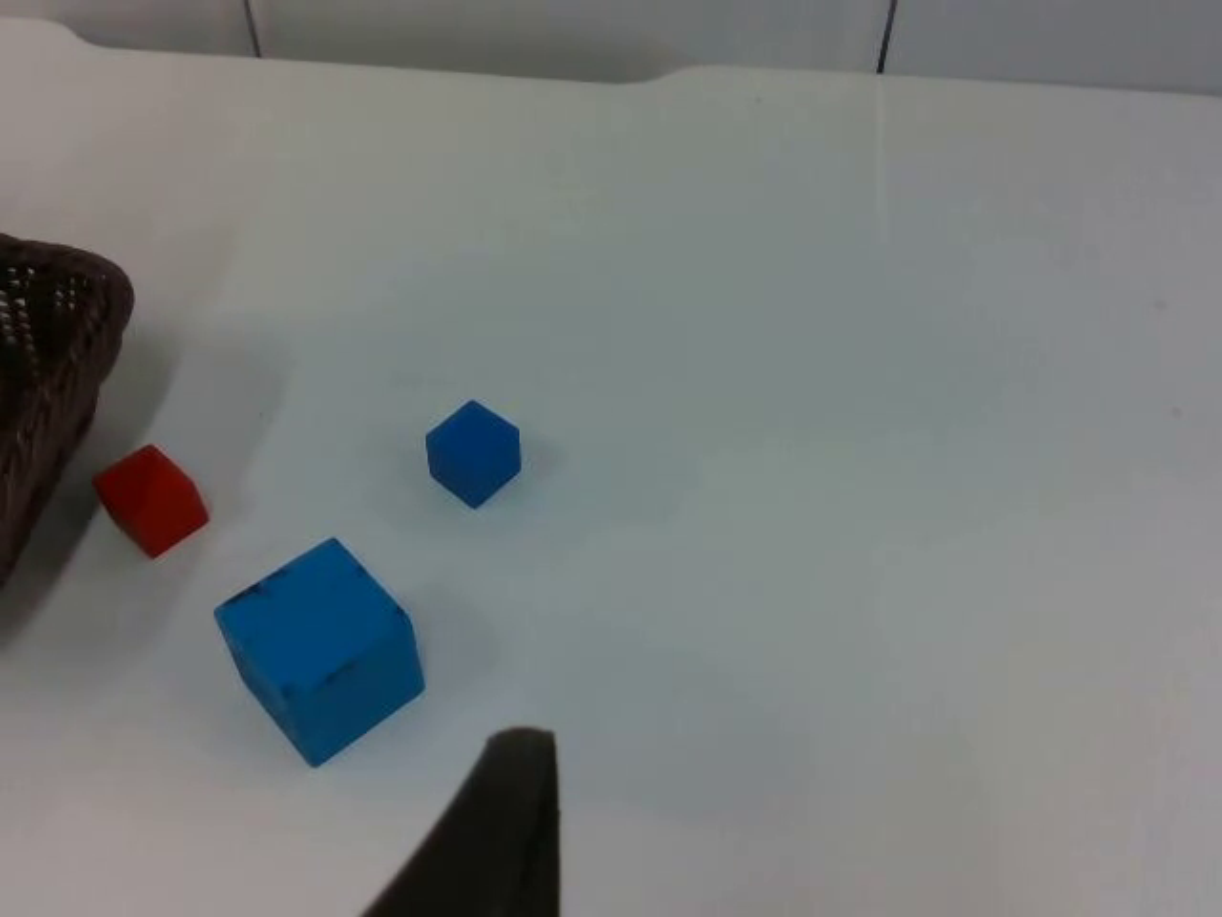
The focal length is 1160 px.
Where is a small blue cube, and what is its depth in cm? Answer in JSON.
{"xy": [472, 453], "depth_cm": 48.2}
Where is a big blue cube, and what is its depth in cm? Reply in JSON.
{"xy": [319, 650], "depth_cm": 39.4}
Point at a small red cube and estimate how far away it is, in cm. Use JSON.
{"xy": [151, 499], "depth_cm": 46.5}
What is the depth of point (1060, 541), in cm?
48.9
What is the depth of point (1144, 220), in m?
0.632
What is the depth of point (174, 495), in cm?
46.8
